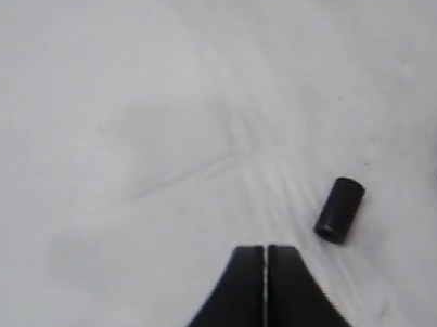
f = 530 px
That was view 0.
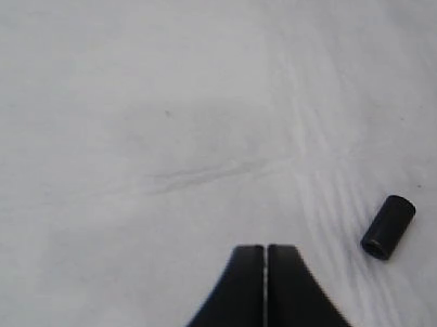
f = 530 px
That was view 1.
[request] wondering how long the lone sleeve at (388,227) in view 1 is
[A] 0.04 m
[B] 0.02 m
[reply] A
